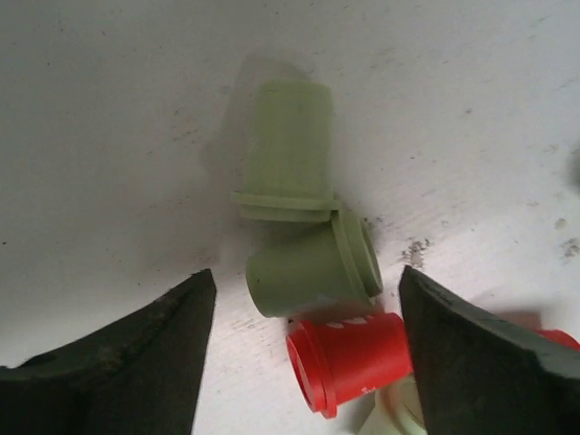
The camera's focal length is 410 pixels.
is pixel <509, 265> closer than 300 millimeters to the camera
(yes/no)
yes
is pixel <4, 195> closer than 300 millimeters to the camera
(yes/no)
yes
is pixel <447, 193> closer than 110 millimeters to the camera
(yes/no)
no
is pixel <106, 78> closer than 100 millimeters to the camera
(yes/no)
no
